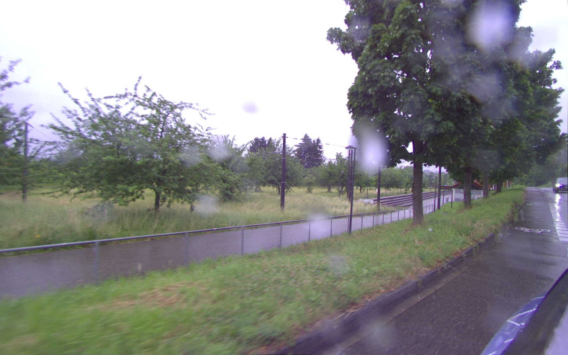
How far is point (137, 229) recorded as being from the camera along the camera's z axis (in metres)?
10.9

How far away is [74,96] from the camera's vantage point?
1308 cm

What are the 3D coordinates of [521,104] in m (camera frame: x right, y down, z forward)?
(14.42, -4.01, 17.53)

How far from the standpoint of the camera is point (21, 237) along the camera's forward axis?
26.6 feet

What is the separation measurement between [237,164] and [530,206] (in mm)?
24742

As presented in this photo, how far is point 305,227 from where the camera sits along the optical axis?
16089 millimetres

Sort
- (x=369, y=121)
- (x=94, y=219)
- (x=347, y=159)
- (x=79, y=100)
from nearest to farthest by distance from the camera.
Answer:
(x=369, y=121), (x=94, y=219), (x=79, y=100), (x=347, y=159)

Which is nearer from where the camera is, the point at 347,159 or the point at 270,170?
the point at 270,170

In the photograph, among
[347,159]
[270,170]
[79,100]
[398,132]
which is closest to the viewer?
[398,132]

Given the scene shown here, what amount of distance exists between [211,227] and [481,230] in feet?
33.3

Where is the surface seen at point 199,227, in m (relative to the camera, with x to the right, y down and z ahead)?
(-3.54, 2.23, 12.86)

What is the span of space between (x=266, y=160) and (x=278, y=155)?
1.79 meters

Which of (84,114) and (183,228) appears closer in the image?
(183,228)

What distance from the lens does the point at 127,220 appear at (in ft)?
36.8

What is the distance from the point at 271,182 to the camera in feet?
129

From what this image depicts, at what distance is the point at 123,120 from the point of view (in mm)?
13045

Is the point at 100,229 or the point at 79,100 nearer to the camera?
the point at 100,229

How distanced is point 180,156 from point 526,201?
64.5ft

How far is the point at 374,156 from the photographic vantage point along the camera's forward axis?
33.2ft

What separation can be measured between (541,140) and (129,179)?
1300 inches

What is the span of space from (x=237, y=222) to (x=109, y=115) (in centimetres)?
723

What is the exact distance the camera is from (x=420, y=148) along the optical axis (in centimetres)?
931

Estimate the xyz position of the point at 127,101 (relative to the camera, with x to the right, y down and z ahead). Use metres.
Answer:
(-7.11, -3.22, 13.63)
